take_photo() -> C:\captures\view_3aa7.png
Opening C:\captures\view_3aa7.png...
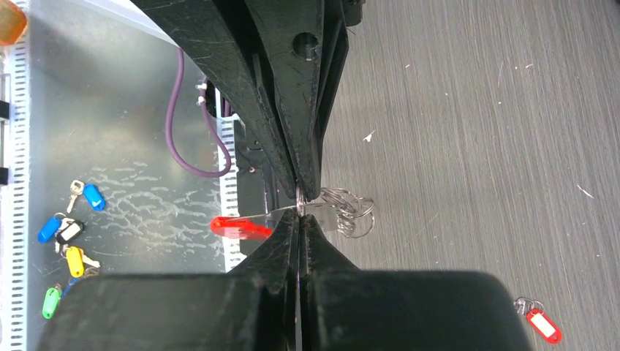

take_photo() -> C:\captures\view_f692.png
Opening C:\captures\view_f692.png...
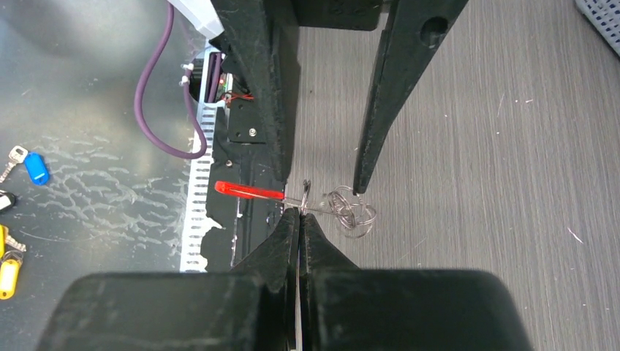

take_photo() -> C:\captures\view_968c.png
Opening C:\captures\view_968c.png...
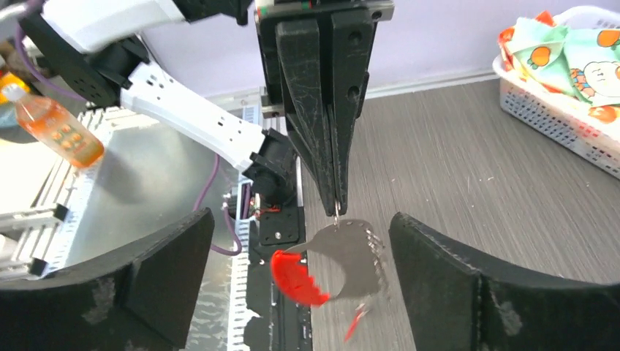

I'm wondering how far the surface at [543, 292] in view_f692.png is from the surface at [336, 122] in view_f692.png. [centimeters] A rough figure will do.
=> Looks like 34 centimetres.
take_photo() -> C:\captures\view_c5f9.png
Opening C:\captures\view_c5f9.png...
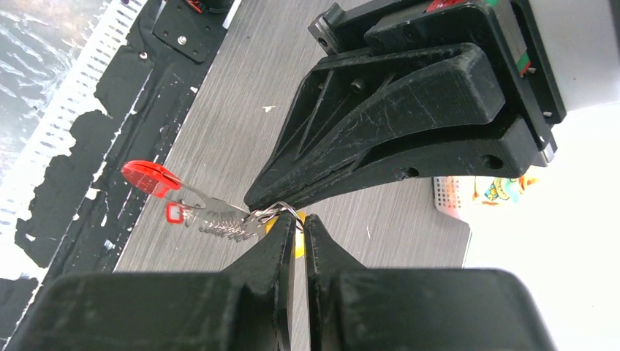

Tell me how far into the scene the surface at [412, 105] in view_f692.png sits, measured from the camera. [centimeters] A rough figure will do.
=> It's 44 centimetres away.
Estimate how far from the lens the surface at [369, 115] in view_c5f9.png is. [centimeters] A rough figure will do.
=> Close to 11 centimetres.
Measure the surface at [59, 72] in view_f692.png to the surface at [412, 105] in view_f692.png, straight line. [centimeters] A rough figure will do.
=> The distance is about 51 centimetres.
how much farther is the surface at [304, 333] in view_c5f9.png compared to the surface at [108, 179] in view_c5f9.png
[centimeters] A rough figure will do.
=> It's 15 centimetres farther away.
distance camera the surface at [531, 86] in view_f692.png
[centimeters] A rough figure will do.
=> I'd say 44 centimetres.
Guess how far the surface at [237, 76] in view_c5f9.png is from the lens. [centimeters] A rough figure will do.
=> The surface at [237, 76] in view_c5f9.png sits about 46 centimetres away.
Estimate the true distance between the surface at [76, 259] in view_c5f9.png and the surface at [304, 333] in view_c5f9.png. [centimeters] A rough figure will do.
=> Roughly 35 centimetres in a straight line.
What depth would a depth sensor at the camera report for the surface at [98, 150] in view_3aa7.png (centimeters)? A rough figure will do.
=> Close to 51 centimetres.
